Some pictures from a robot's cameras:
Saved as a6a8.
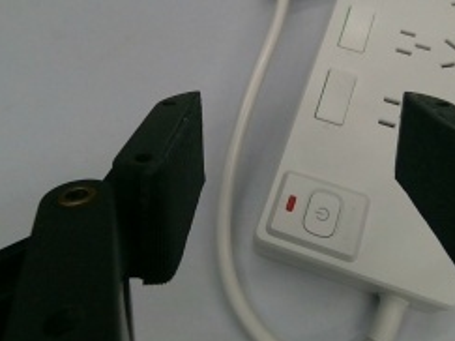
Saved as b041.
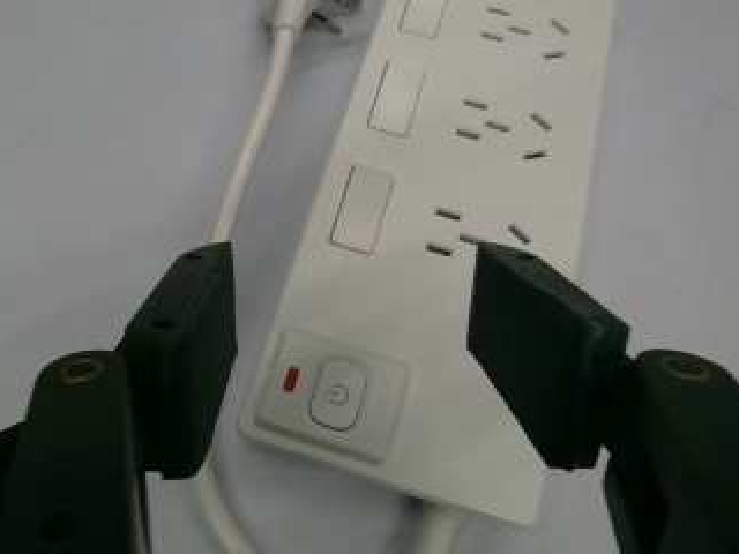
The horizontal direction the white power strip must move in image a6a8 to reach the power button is left.
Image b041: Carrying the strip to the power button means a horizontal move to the left in the frame.
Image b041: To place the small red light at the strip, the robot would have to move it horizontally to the right in the image.
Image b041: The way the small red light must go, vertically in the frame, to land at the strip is up.
